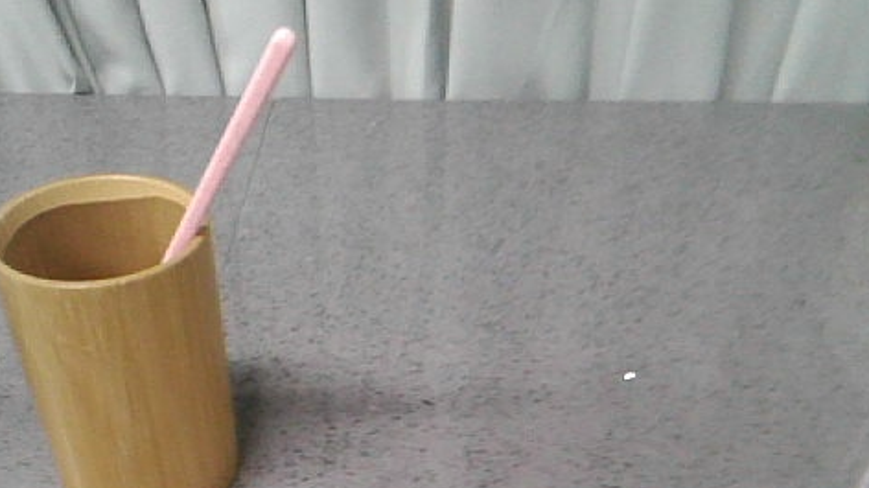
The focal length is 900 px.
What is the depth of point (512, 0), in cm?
68.2
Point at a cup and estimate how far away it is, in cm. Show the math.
Location: (120, 332)
Endpoints: (30, 381), (220, 318)
Size in pixels = √((220 - 30)² + (381 - 318)²) = 200 px
Real size ≈ 7.6 cm
Distance from the camera = focal length × real size / size in pixels = 900 × 7.6 / 200 = 34.2 cm
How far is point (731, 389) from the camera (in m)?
0.463
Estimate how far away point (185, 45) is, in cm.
71.4
